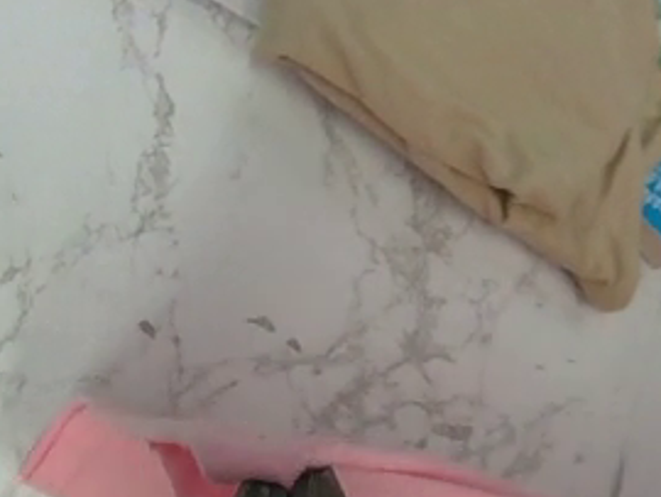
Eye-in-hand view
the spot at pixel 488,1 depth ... 53.1 cm
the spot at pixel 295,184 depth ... 53.6 cm
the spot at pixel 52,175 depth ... 48.6 cm
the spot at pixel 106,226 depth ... 49.0 cm
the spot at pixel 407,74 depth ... 49.9 cm
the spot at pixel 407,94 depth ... 49.8 cm
